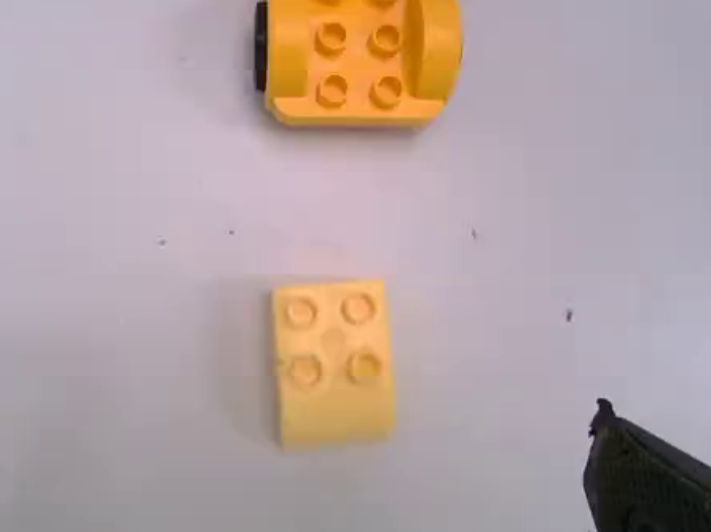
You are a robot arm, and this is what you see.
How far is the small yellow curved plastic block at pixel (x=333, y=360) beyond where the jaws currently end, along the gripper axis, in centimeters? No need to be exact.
7 centimeters

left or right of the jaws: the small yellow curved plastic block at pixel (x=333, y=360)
Right

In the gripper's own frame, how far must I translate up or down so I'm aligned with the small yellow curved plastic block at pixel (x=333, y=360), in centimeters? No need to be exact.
Down 4 centimeters

